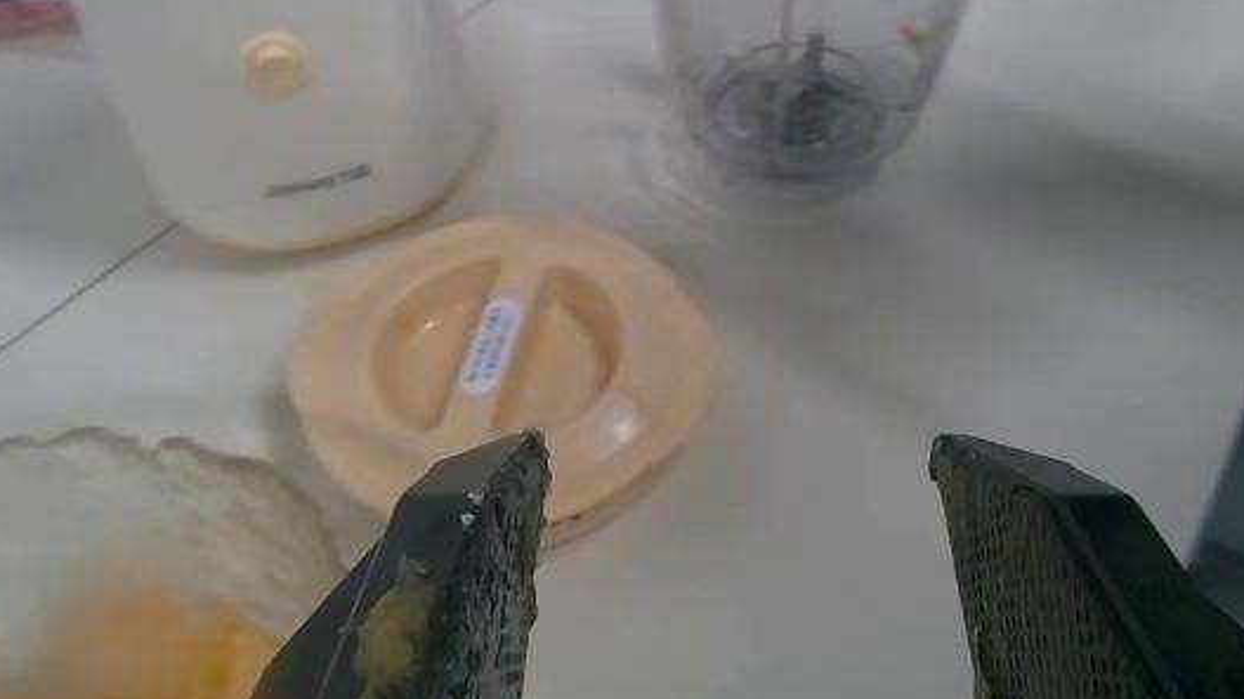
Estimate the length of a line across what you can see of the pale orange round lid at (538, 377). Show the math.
Real size ≈ 13.4 cm
Endpoints: (301, 333), (707, 409)
Apparent size = √((707 − 301)² + (409 − 333)²) = 413 px
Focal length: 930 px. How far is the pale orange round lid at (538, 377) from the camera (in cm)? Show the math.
Distance from the camera = focal length × real size ÷ apparent size = 930 × 13.4 ÷ 413 = 30.2 cm
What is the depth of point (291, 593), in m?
0.240
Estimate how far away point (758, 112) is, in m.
0.336
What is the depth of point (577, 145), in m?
0.400
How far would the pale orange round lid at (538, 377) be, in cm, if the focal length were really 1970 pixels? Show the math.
Distance from the camera = focal length × real size ÷ apparent size = 1970 × 13.4 ÷ 413 = 63.9 cm
